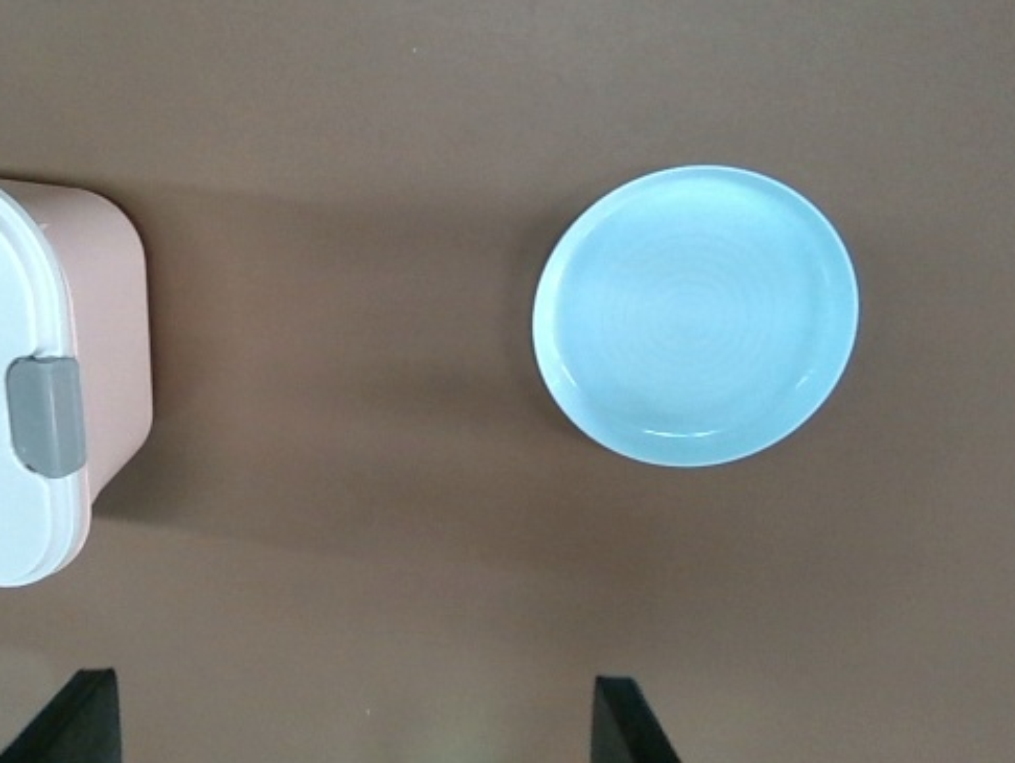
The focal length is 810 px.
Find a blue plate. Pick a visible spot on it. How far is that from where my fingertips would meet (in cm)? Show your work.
Where the fingertips would meet: pixel (363, 695), depth ≈ 16.4 cm
Blue plate: pixel (696, 308), depth ≈ 48.1 cm
Ahead = object depth - fingertip depth = 48.1 - 16.4 = 31.7 cm
Right of the fingertips ≈ 17.7 cm
Down from the fingertips ≈ -11.5 cm
Total distance = √(ahead² + right² + down²) = √(31.7² + 17.7² + (-11.5)²) = 38.1 cm
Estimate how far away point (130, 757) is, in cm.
73.1
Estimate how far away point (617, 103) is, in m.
0.46
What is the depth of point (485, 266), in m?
0.50
